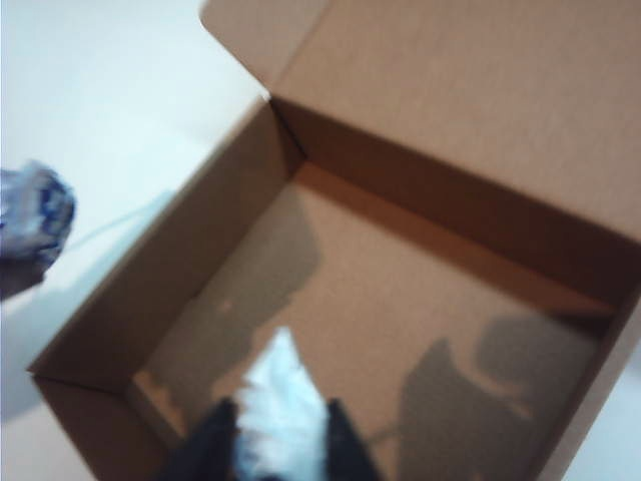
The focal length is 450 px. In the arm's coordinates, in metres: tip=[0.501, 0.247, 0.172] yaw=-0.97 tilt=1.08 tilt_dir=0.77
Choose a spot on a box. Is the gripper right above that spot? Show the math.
Box: at (424, 207)
Spot straight below the gripper: (298, 421)
Error right in the image: about 0.024 m
Error up in the image: about 0.120 m
Image right, in the arm's axes = (cos(yaw), sin(yaw)) = (cos(-0.97), sin(-0.97)) = (0.565, -0.825)
Image up, in the arm's axes = (-sin(yaw), cos(yaw)) = (0.825, 0.565)
Move = error right * image right + error up * image up = 0.024 * (0.565, -0.825) + 0.120 * (0.825, 0.565) = (0.113, 0.048) m
New position = tip + move = (0.501, 0.247) + (0.113, 0.048) = (0.614, 0.295) m
Distance to move = sqrt(0.113^2 + 0.048^2) = 0.123 m
Lined up (within 0.02 m)? 0.123 >= 0.02, so no
